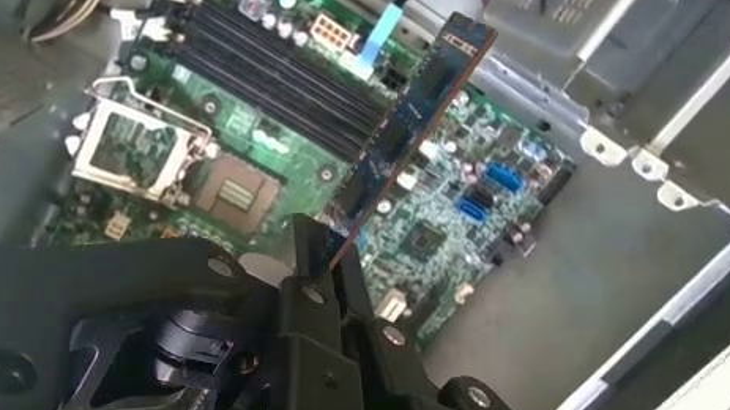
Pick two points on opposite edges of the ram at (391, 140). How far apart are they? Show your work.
Actual span ~ 5.4 cm
Edge pixels: (334, 220), (477, 22)
Span in the image = sqrt((477 - 334)**2 + (220 - 22)**2) = 244 px
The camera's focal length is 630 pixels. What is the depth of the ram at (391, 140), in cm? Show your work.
Distance = focal length * actual span / span in the image = 630 * 5.4 / 244 = 13.9 cm
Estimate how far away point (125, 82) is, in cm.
33.0
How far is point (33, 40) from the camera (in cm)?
31.1
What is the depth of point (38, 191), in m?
0.338
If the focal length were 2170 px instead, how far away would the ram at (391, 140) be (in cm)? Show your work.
Distance = focal length * actual span / span in the image = 2170 * 5.4 / 244 = 48.0 cm
